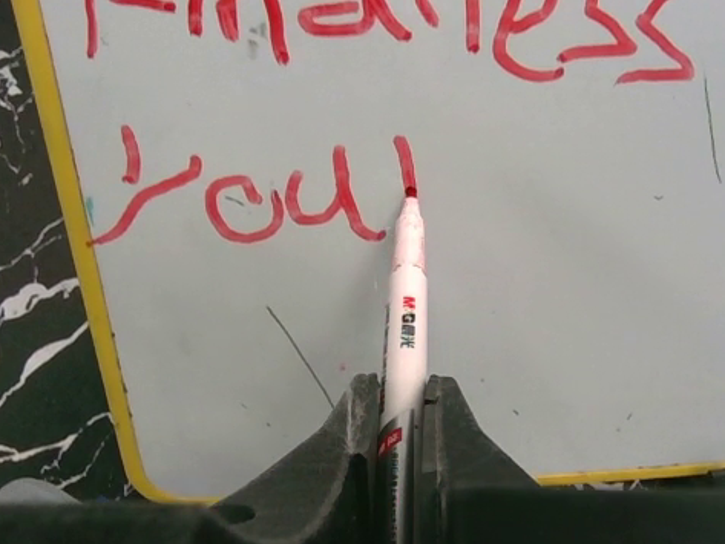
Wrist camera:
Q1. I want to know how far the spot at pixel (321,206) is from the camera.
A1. 18.7 cm

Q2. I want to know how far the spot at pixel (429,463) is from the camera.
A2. 9.1 cm

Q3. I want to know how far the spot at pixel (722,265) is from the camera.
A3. 20.3 cm

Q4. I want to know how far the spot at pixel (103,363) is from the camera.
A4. 20.6 cm

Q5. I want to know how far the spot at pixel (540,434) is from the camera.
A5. 23.3 cm

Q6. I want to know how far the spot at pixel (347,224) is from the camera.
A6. 19.0 cm

